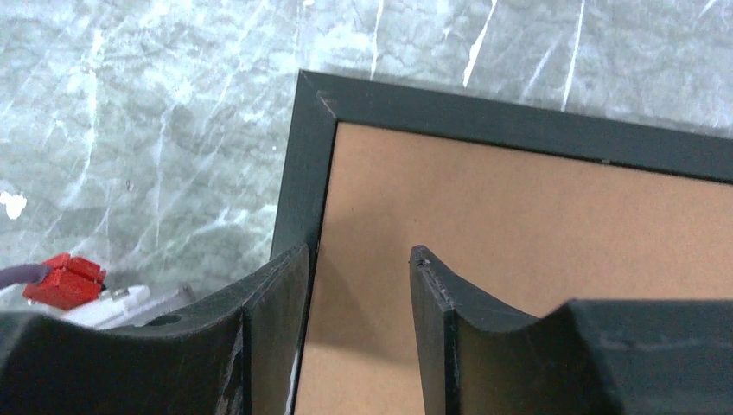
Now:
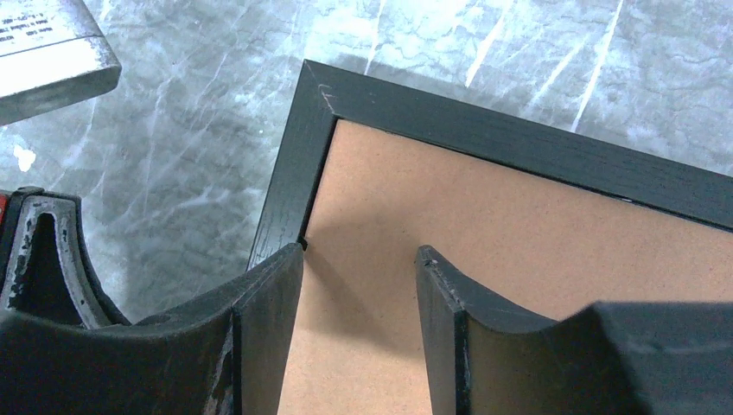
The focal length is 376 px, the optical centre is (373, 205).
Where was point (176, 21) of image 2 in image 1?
[175, 48]
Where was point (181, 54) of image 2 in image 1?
[183, 81]
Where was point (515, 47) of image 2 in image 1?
[502, 48]
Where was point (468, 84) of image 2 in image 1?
[465, 84]
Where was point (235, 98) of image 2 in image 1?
[244, 118]
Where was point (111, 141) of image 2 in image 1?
[113, 175]
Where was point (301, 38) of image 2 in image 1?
[304, 55]
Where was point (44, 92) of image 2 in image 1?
moved
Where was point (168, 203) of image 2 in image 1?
[183, 231]
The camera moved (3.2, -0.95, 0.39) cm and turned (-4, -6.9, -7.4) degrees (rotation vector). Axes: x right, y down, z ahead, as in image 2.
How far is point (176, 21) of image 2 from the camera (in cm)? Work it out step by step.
Same point in image 1: (175, 48)
Lens distortion: small
Corrected for the turn = (175, 48) rotated by (4, 6.9, 7.4) degrees = (247, 4)
Disparity in x = 247 - 176 = 71 px
Pixels from centre = 247 - 373 = -126 px
Depth = (focal length · move right - pixels from centre · move ahead) / disparity = (376 · 3.2 - (-126) · 0.39) / 71 = (1203.2 - (-49.14)) / 71 = 1252.34 / 71 = 17.6 cm
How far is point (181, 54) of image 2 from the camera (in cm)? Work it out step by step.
Same point in image 1: (183, 81)
Lens distortion: small
Corrected for the turn = (183, 81) rotated by (4, 6.9, 7.4) degrees = (251, 38)
Disparity in x = 251 - 181 = 70 px
Pixels from centre = 251 - 373 = -122 px
Depth = (focal length · move right - pixels from centre · move ahead) / disparity = (376 · 3.2 - (-122) · 0.39) / 70 = (1203.2 - (-47.58)) / 70 = 1250.78 / 70 = 17.9 cm
